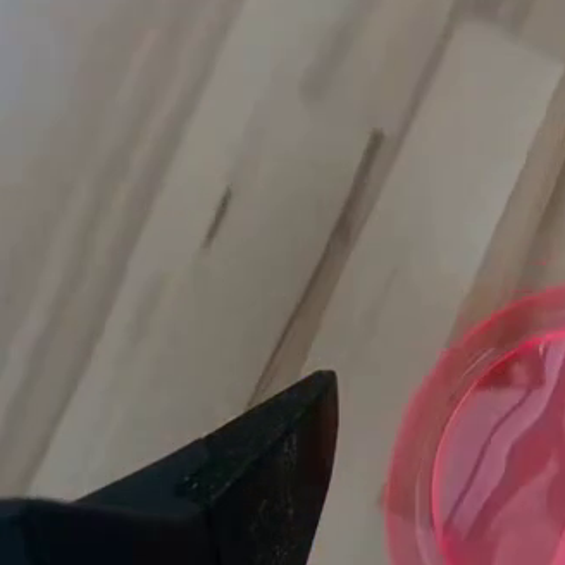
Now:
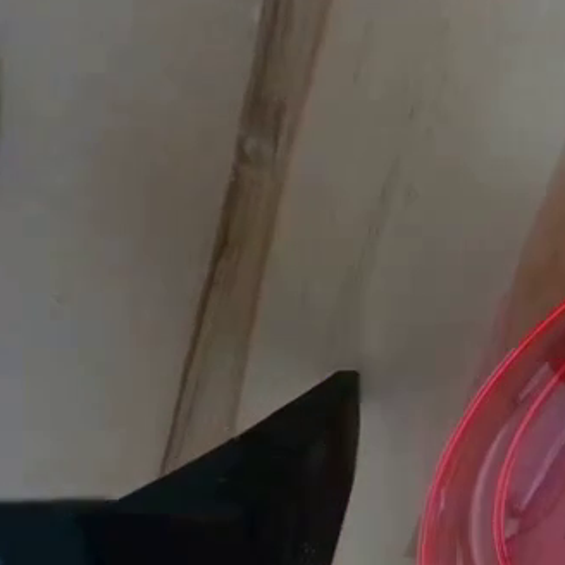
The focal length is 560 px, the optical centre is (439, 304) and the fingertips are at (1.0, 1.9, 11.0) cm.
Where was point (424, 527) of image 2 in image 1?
[389, 485]
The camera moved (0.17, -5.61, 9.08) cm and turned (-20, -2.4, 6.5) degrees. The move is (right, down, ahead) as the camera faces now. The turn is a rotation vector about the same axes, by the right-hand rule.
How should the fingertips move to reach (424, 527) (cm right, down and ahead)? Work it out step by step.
Same point in image 1: (389, 485)
Lens distortion: small
Corrected for the turn = (389, 485) rotated by (20, 2.4, -6.5) degrees = (424, 287)
Shift in y = 287 − 527 = -240 px
Pixels from centre = 287 − 304 = -17 px
Depth = (focal length × move down − pixels from centre × move ahead) ÷ shift = (560 × (-5.61) − (-17) × 9.08) ÷ (-240) = (-3141.6 − (-154.36)) ÷ (-240) = -2987.24 ÷ (-240) = 12.4 cm
Right of the camera = (x − centre x) × depth ÷ focal length = (424 − 439) × 12.4 ÷ 560 = -0.3 cm
Down from the camera = (y − centre y) × depth ÷ focal length = (527 − 304) × 12.4 ÷ 560 = 4.9 cm
Offset = (right, down, depth) − fingertips = (-0.3, 4.9, 12.4) − (1.0, 1.9, 11.0) = (-1.3, 3.0, 1.4) cm
Is that point where the fingertips would close? no
